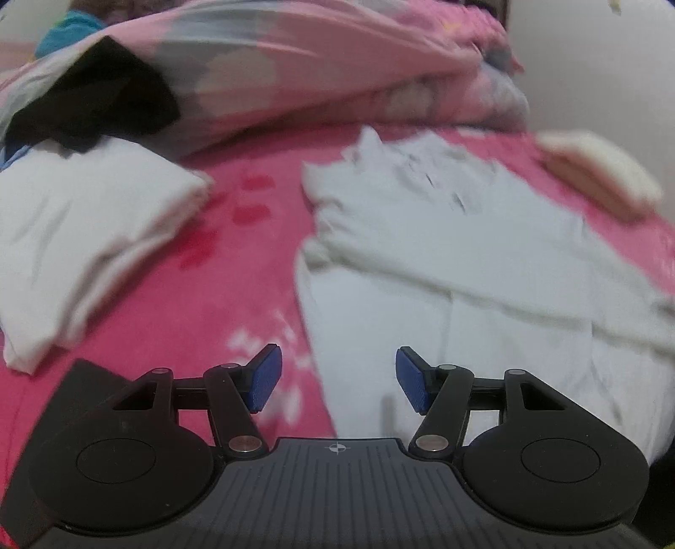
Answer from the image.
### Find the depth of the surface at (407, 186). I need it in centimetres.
41.4 centimetres

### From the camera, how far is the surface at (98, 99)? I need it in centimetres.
27.2 centimetres

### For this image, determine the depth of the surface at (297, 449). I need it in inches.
2.4 inches

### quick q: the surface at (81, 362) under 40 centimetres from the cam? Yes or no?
yes

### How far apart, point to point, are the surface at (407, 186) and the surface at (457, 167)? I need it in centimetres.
13.0 centimetres

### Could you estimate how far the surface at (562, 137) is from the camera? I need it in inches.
20.9 inches

